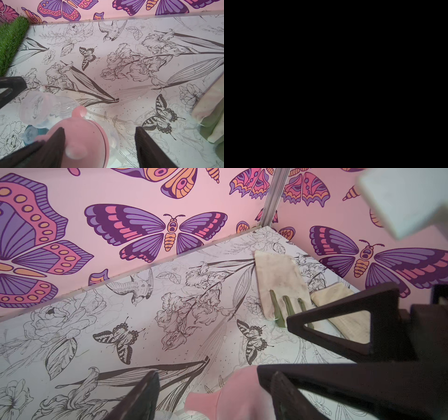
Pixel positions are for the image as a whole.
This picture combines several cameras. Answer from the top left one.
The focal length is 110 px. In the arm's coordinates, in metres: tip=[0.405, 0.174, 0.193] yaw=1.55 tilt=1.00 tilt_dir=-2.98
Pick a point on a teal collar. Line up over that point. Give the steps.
Teal collar: at (32, 135)
Where the gripper would land: (121, 136)
Offset right in the picture ≈ -0.221 m
Offset up in the picture ≈ 0.000 m
Picture right, in the arm's axes = (cos(yaw), sin(yaw)) = (cos(1.55), sin(1.55)) = (0.021, 1.000)
Picture up, in the arm's axes = (-sin(yaw), cos(yaw)) = (-1.000, 0.021)
Move = offset right · picture right + offset up · picture up = -0.221 · (0.021, 1.000) + 0.000 · (-1.000, 0.021) = (-0.005, -0.221) m
Goal = tip + move = (0.405, 0.174) + (-0.005, -0.221) = (0.400, -0.047) m
Length of the move = √((-0.005)² + (-0.221)²) = 0.221 m
Lined up to begin with (within 0.02 m)? 0.221 ≥ 0.02, so no
